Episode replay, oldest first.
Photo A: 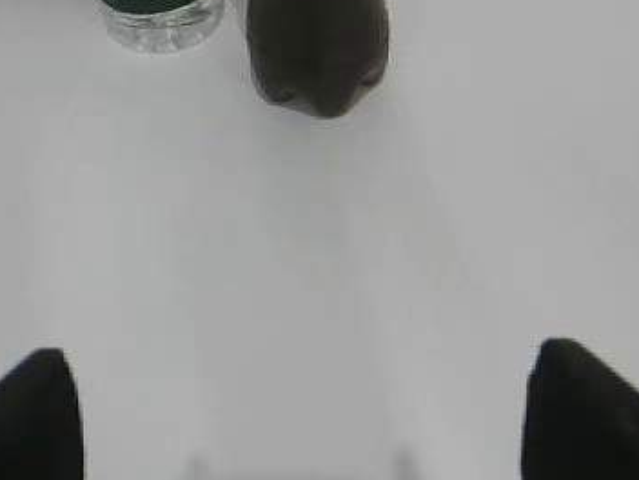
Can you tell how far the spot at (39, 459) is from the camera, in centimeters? Approximately 10.5 cm
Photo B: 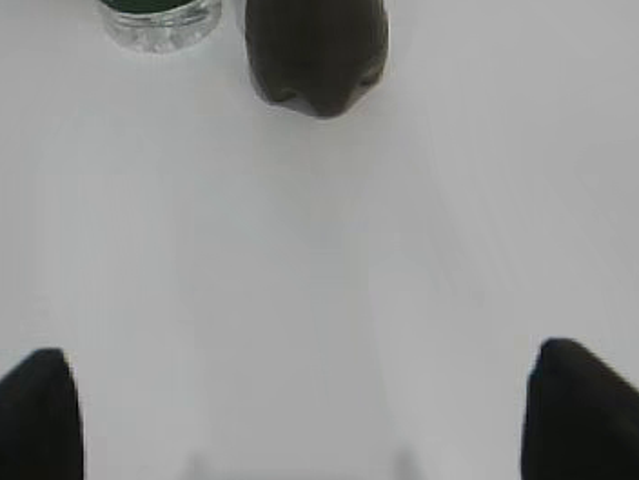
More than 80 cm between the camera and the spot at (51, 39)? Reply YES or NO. NO
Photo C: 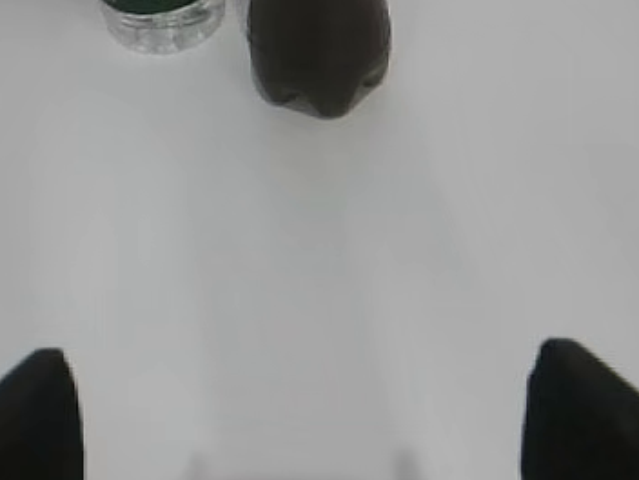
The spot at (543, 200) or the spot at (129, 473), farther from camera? The spot at (543, 200)
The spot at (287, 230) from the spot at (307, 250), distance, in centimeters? Approximately 1.2 cm
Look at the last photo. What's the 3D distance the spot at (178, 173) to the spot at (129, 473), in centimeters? Approximately 12.0 cm
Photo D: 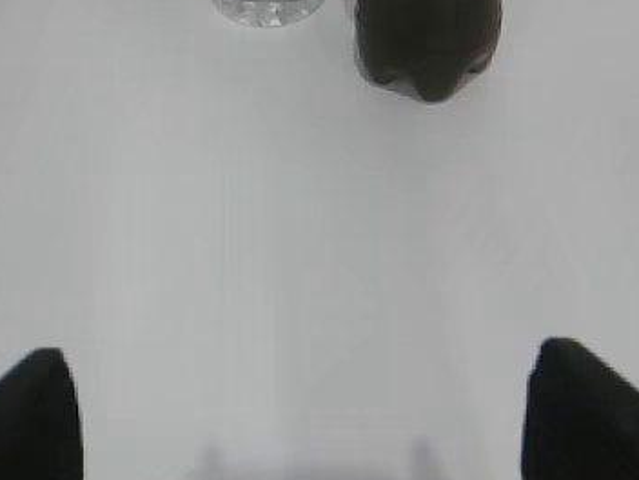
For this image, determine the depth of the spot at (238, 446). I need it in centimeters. Approximately 27.8 cm
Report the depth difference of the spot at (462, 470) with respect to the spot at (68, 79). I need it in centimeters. Approximately -10.8 cm
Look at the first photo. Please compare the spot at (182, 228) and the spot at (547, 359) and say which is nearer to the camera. The spot at (547, 359)
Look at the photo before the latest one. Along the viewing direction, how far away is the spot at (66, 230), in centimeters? Approximately 33.4 cm
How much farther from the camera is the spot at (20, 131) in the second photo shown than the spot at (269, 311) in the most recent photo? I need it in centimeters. 6.1 cm
